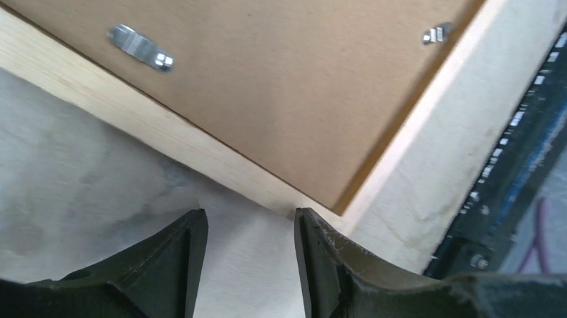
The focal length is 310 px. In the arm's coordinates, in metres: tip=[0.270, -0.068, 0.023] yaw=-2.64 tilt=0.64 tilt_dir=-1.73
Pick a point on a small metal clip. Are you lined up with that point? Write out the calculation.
Small metal clip: at (129, 41)
Where the gripper would land if lowered straight down: (241, 203)
Gap right in the image ≈ -0.044 m
Gap up in the image ≈ 0.078 m
Image right, in the arm's axes = (cos(yaw), sin(yaw)) = (cos(-2.64), sin(-2.64)) = (-0.877, -0.481)
Image up, in the arm's axes = (-sin(yaw), cos(yaw)) = (0.481, -0.877)
Move = gap right × image right + gap up × image up = -0.044 × (-0.877, -0.481) + 0.078 × (0.481, -0.877) = (0.076, -0.047) m
New position = tip + move = (0.270, -0.068) + (0.076, -0.047) = (0.346, -0.115) m
Length of the move = √(0.076² + (-0.047)²) = 0.089 m
Lined up (within 0.02 m)? 0.089 ≥ 0.02, so no
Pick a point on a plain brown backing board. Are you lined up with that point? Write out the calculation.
Plain brown backing board: at (296, 77)
Where the gripper would land if lowered straight down: (241, 203)
Gap right in the image ≈ 0.024 m
Gap up in the image ≈ 0.063 m
Image right, in the arm's axes = (cos(yaw), sin(yaw)) = (cos(-2.64), sin(-2.64)) = (-0.877, -0.481)
Image up, in the arm's axes = (-sin(yaw), cos(yaw)) = (0.481, -0.877)
Move = gap right × image right + gap up × image up = 0.024 × (-0.877, -0.481) + 0.063 × (0.481, -0.877) = (0.009, -0.067) m
New position = tip + move = (0.270, -0.068) + (0.009, -0.067) = (0.279, -0.135) m
Length of the move = √(0.009² + (-0.067)²) = 0.068 m
Lined up (within 0.02 m)? 0.068 ≥ 0.02, so no
